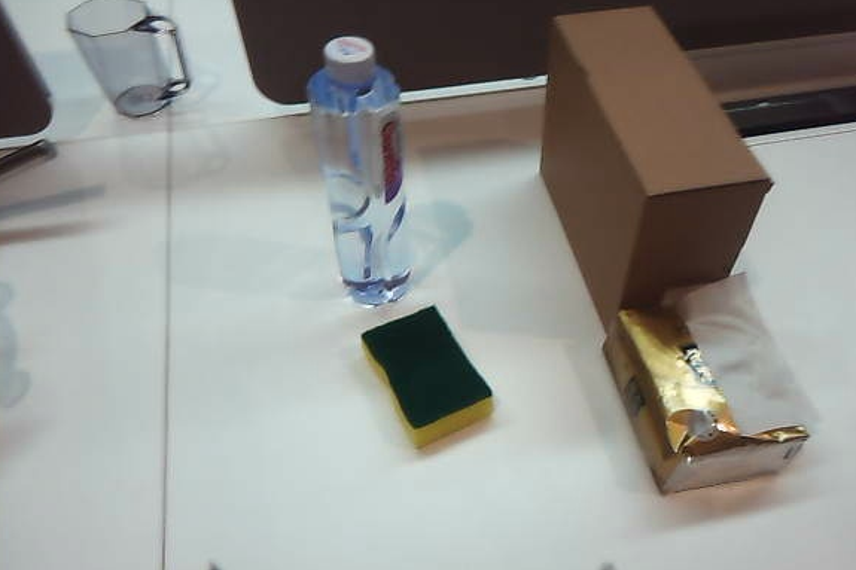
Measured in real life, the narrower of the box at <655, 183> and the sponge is the sponge.
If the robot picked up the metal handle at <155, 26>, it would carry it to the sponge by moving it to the right in the frame.
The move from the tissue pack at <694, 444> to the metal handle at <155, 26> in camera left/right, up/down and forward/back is 48.2 cm left, 39.2 cm up and 23.0 cm forward.
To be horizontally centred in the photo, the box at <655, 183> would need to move left.
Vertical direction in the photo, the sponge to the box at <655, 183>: up.
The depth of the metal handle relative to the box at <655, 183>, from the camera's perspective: farther.
